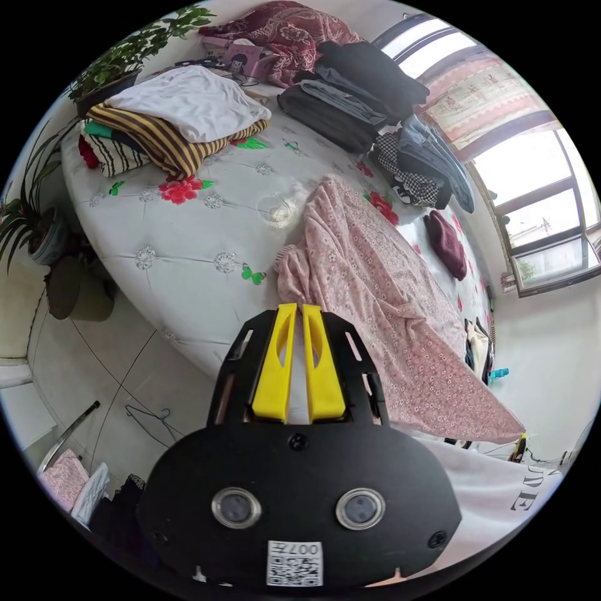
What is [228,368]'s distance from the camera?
0.247 ft

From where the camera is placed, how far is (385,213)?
57.1cm

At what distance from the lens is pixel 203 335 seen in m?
0.259

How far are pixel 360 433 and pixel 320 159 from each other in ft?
2.234

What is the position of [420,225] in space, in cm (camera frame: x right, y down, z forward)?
(59.9, -40.2, 71.6)

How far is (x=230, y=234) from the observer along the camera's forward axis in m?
0.304

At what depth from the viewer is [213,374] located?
0.270m

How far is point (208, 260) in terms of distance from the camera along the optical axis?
27.6 cm

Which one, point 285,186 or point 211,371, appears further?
point 285,186

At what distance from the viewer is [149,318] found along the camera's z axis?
23.8 cm

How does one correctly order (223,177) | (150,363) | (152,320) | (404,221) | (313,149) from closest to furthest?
(152,320) < (223,177) < (313,149) < (404,221) < (150,363)

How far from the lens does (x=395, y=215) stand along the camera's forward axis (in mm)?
606

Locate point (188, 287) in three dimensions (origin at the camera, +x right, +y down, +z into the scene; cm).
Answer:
(-18.7, -2.9, 25.4)

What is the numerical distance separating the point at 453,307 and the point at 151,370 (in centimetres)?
183.6

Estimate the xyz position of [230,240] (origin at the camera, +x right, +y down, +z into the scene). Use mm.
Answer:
(-134, -122, 302)

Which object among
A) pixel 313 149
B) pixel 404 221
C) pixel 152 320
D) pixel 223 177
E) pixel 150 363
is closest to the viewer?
pixel 152 320

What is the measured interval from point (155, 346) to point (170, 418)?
20.28 inches

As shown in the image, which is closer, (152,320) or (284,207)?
(152,320)

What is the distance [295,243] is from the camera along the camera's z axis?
0.365 metres

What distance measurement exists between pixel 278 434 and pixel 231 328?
25.3 cm

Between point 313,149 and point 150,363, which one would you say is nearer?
point 313,149

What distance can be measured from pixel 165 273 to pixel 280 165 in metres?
0.398

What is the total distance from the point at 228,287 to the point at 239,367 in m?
0.239
